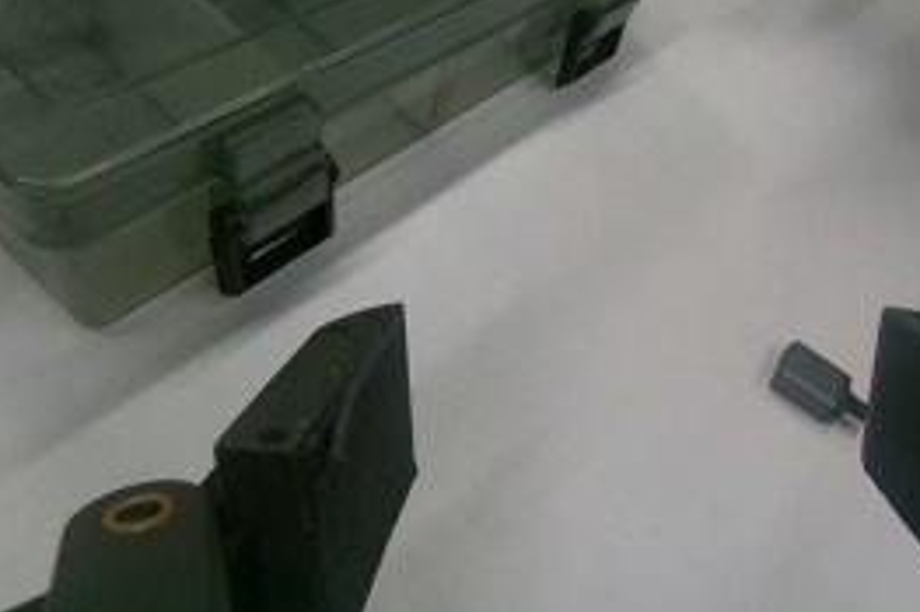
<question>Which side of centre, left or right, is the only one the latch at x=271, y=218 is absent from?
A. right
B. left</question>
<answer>A. right</answer>
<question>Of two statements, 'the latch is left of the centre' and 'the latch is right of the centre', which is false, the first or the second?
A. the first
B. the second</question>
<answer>B. the second</answer>
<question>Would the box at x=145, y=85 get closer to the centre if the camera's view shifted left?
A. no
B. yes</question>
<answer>B. yes</answer>
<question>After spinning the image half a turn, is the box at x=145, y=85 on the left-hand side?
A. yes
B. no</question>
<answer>B. no</answer>
